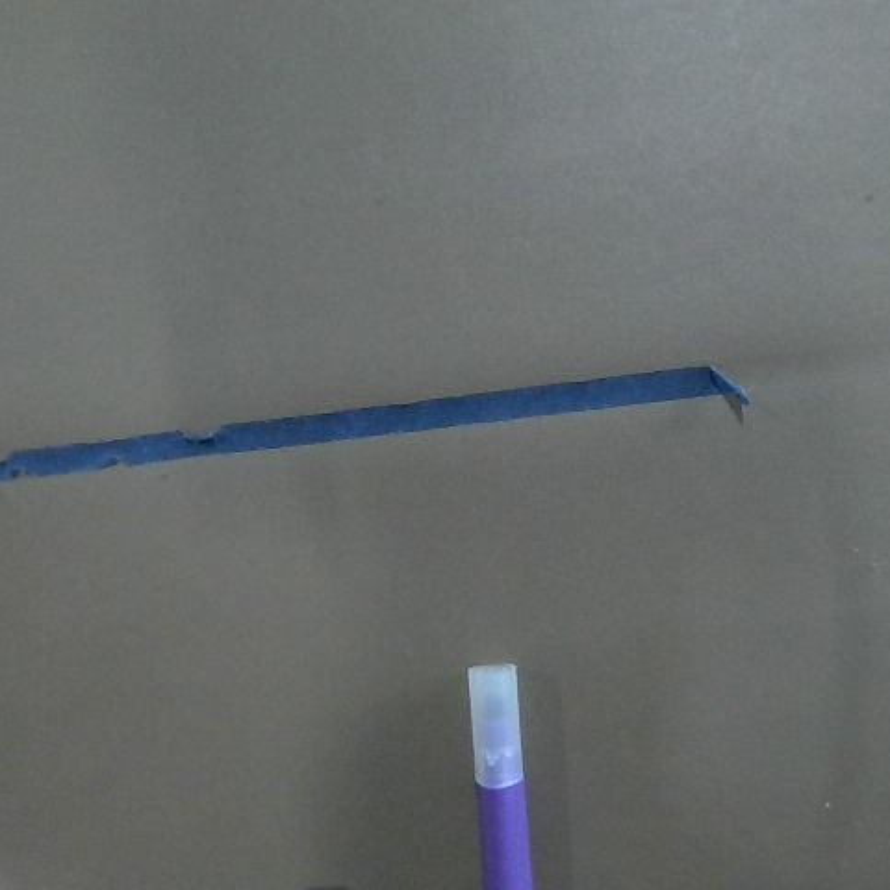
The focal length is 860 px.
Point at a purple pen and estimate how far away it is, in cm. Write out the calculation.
Pixel: (492, 681)
Edge pixels: (475, 779), (523, 776)
Size in pixels = √((523 − 475)² + (779 − 776)²) = 48 px
Physical size ≈ 1.5 cm
Distance = focal length × physical size / size in pixels = 860 × 1.5 / 48 = 26.9 cm
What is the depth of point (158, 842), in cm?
29.5
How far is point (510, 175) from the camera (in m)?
0.29
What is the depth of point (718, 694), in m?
0.28
